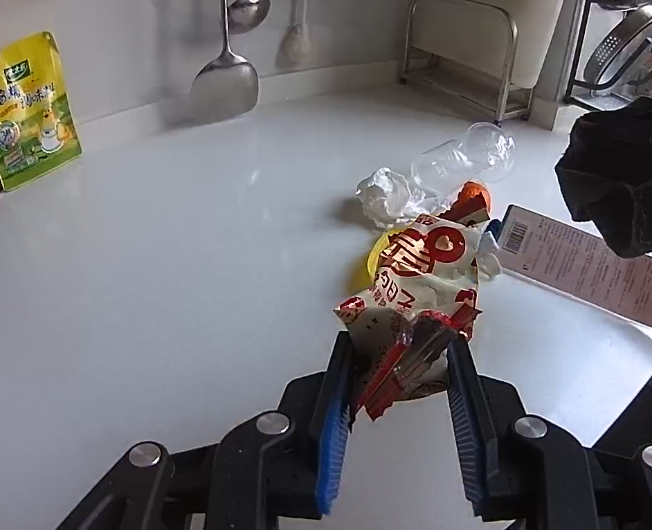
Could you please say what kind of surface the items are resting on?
A smooth, whitish-grey countertop

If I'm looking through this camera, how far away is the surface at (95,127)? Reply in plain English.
Around 19.6 inches.

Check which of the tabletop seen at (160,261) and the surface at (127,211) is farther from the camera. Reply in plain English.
It's the surface at (127,211).

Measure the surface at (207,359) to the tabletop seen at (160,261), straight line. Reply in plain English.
~4.5 inches

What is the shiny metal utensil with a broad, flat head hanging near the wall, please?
A metal spatula

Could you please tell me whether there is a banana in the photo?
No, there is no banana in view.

